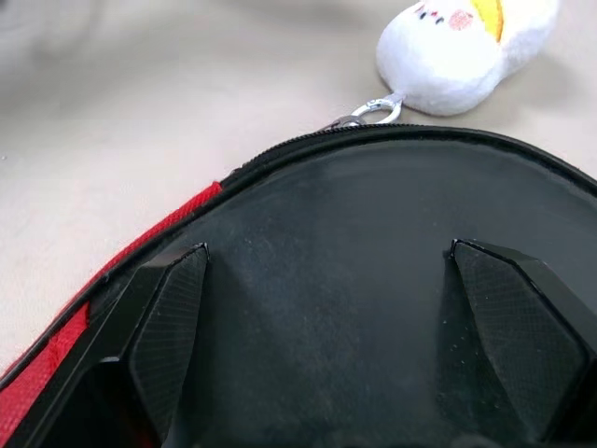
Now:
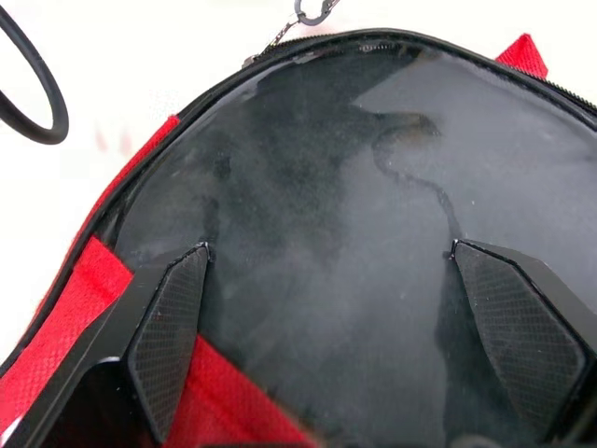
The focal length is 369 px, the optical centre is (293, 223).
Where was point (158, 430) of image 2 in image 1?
on the gripper
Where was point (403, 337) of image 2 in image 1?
moved
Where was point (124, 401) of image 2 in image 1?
on the gripper
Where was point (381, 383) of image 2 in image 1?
moved
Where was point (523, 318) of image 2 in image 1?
on the gripper
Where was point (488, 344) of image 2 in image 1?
on the gripper
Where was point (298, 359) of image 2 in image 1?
moved
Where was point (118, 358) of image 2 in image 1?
on the gripper
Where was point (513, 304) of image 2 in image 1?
on the gripper
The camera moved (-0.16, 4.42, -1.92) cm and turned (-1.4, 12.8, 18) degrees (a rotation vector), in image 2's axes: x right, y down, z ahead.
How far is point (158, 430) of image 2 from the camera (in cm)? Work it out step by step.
Match in image 1: it moves with the camera, so can't triangulate
Depth ≈ 6.6 cm
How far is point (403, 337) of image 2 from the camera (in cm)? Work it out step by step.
Match in image 1: it moved, so can't triangulate
Depth ≈ 9.3 cm
